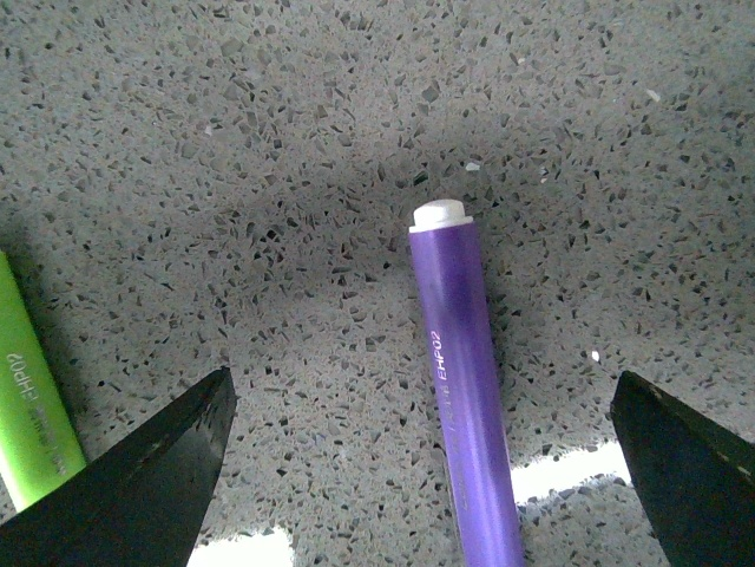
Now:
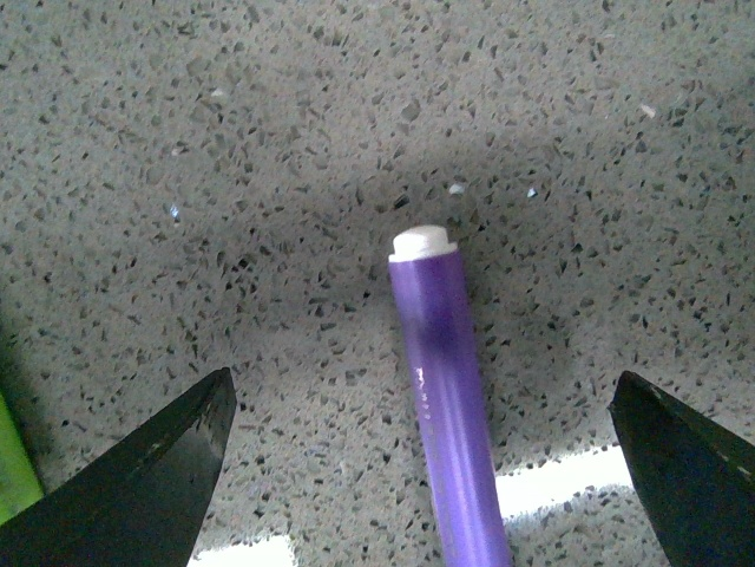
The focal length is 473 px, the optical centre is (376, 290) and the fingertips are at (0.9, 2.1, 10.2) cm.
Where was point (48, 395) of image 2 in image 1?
[86, 356]
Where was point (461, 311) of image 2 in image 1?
[477, 280]
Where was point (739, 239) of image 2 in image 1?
[737, 218]
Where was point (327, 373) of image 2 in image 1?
[348, 340]
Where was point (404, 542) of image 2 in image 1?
[417, 502]
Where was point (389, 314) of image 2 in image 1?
[407, 283]
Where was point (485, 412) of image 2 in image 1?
[497, 379]
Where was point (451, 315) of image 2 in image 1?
[467, 284]
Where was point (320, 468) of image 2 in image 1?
[340, 430]
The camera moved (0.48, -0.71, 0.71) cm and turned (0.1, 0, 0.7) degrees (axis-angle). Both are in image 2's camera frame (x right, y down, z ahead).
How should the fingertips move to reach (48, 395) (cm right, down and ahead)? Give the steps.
In image 1: (86, 356)
Lens distortion: small
Without the rotation = (86, 356) rotated by (-0.1, 0, -0.7) degrees = (87, 360)
Disparity in x = 87 - 48 = 39 px
Pixels from centre = 87 - 376 = -289 px
Depth = (focal length · move right - pixels from centre · move ahead) / disparity = (473 · 0.48 - (-289) · 0.71) / 39 = (227.04 - (-205.19)) / 39 = 432.23 / 39 = 11.1 cm
Right of the camera = (x - centre x) · depth / focal length = (48 - 376) · 11.1 / 473 = -7.7 cm
Down from the camera = (y - centre y) · depth / focal length = (395 - 290) · 11.1 / 473 = 2.5 cm
From the fingertips = (right, down, depth) - fingertips = (-7.7, 2.5, 11.1) - (0.9, 2.1, 10.2) = (-8.6, 0.4, 0.9) cm
Would the fingertips close on that exact spot? no
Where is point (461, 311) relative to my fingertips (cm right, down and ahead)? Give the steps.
In image 1: (477, 280)
Lens distortion: small
Without the rotation = (477, 280) rotated by (-0.1, 0, -0.7) degrees = (477, 280)
Disparity in y = 280 - 311 = -31 px
Pixels from centre = 280 - 290 = -10 px
Depth = (focal length · move down - pixels from centre · move ahead) / disparity = (473 · (-0.71) - (-10) · 0.71) / (-31) = (-335.83 - (-7.1)) / (-31) = -328.73 / (-31) = 10.6 cm
Right of the camera = (x - centre x) · depth / focal length = (461 - 376) · 10.6 / 473 = 1.9 cm
Down from the camera = (y - centre y) · depth / focal length = (311 - 290) · 10.6 / 473 = 0.5 cm
From the fingertips = (right, down, depth) - fingertips = (1.9, 0.5, 10.6) - (0.9, 2.1, 10.2) = (1.0, -1.6, 0.4) cm
Would the fingertips close on that exact spot? maybe
